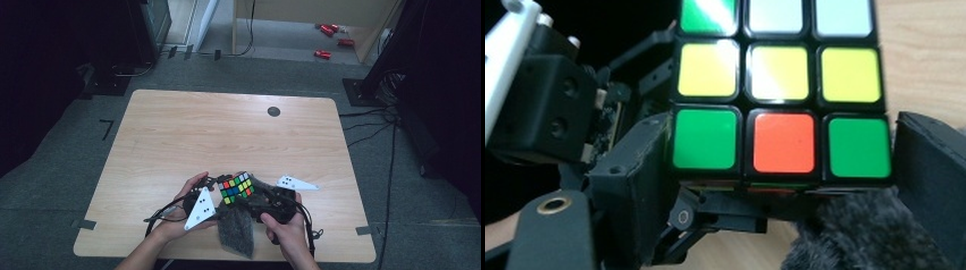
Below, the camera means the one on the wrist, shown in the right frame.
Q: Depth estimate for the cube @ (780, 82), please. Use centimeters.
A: 8.6 centimeters.
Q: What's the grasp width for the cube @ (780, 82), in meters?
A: 0.015 meters.
